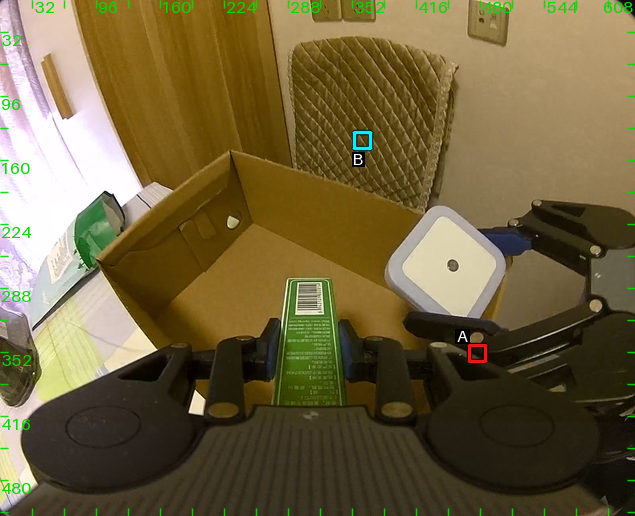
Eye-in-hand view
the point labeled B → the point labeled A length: 654 mm
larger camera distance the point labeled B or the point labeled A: the point labeled B
